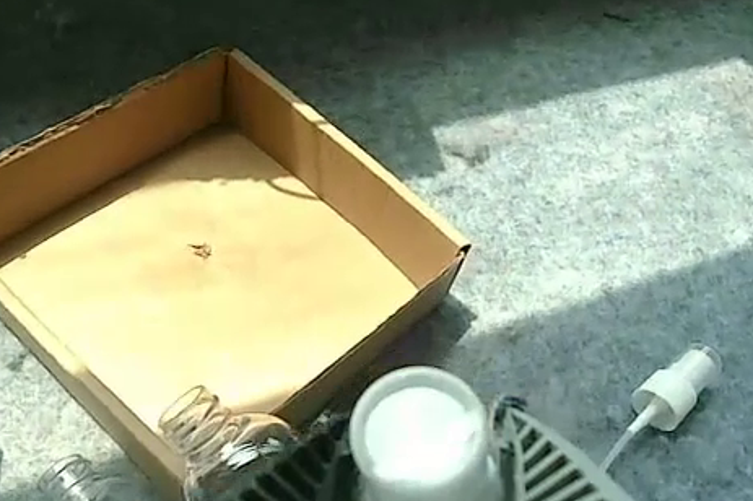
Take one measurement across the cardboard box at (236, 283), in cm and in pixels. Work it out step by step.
Actual size ≈ 16.0 cm
Edges: (78, 116), (336, 389)
Size in the image = √((336 - 78)² + (389 - 116)²) = 376 px
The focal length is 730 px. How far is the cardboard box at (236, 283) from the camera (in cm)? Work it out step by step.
Depth = focal length × actual size / size in the image = 730 × 16.0 / 376 = 31.1 cm
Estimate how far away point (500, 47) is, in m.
0.45
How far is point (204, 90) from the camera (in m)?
0.35
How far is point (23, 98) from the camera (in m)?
0.36
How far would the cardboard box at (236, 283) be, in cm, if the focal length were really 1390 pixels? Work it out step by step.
Depth = focal length × actual size / size in the image = 1390 × 16.0 / 376 = 59.1 cm
